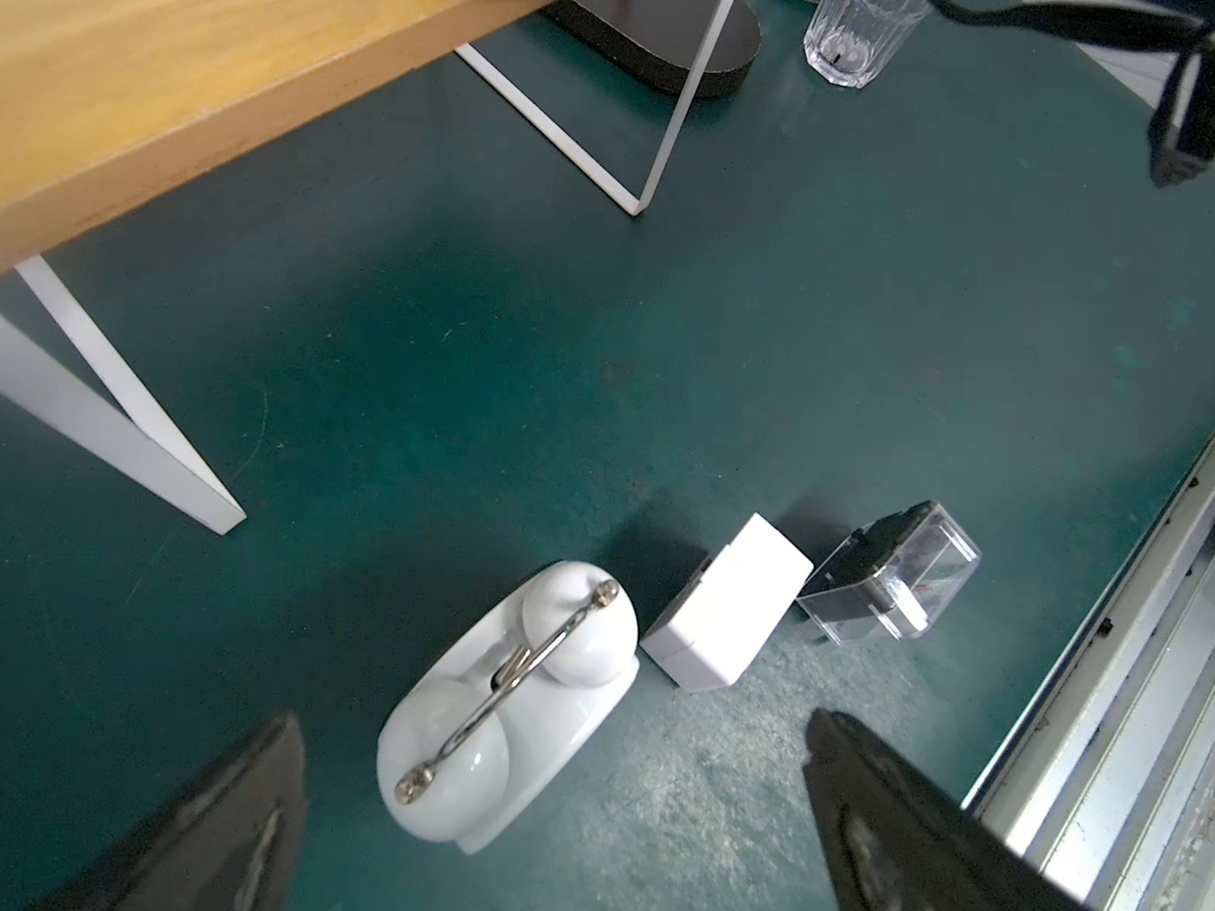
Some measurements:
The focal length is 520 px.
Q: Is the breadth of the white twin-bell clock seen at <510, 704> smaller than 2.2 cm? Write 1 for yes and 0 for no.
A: 0
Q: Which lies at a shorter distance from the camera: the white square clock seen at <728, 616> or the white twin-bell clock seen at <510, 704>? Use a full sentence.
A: Of the white square clock seen at <728, 616> and the white twin-bell clock seen at <510, 704>, the camera is closer to the white twin-bell clock.
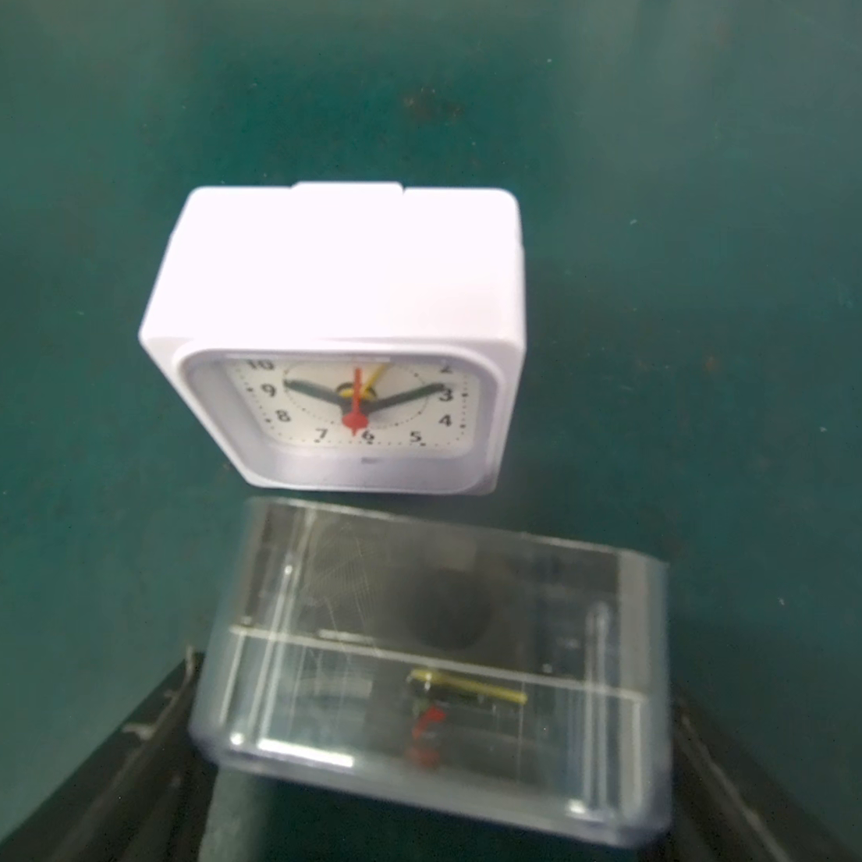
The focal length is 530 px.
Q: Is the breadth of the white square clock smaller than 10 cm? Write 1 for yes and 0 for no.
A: 1
